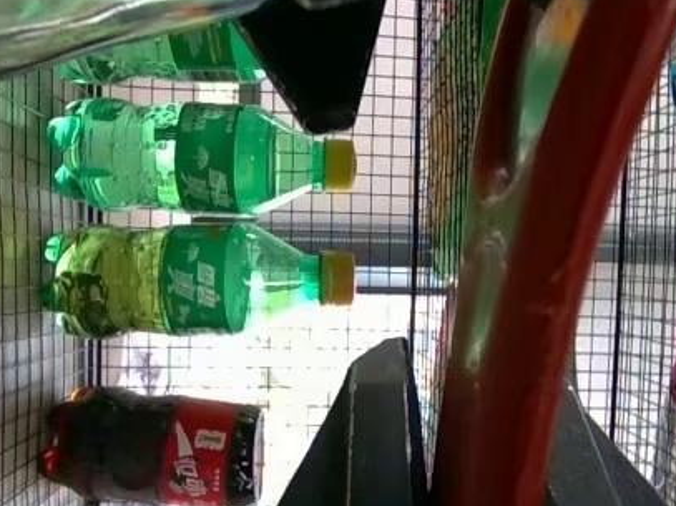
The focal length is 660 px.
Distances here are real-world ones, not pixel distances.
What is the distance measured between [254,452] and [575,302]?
12.98 inches

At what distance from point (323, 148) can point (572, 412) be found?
1.002 ft

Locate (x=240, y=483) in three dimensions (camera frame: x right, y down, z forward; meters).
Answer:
(-0.052, 0.125, 0.348)

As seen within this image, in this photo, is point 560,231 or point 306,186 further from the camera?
point 306,186

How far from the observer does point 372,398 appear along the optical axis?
0.08 metres

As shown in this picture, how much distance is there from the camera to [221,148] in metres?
0.35

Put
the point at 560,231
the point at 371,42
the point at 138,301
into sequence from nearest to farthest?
1. the point at 560,231
2. the point at 371,42
3. the point at 138,301

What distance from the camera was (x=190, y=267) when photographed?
1.137 ft

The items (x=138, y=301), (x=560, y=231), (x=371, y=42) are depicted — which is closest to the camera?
(x=560, y=231)

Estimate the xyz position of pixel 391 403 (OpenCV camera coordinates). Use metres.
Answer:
(0.006, 0.018, 0.075)

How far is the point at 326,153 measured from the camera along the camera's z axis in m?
0.36

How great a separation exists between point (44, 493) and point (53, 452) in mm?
22

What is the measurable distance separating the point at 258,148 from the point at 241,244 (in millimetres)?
52

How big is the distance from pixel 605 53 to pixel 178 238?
0.33 meters

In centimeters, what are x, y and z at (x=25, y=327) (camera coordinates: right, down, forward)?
(-15.5, 3.7, 33.0)

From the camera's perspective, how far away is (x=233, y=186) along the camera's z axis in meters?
0.35

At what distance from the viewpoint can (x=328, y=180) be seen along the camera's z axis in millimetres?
366

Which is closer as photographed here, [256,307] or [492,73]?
[492,73]

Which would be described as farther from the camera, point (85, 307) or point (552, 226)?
point (85, 307)

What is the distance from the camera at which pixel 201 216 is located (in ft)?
1.20

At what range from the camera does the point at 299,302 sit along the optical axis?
358 mm

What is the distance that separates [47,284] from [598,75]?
35.0cm

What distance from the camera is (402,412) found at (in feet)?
0.24
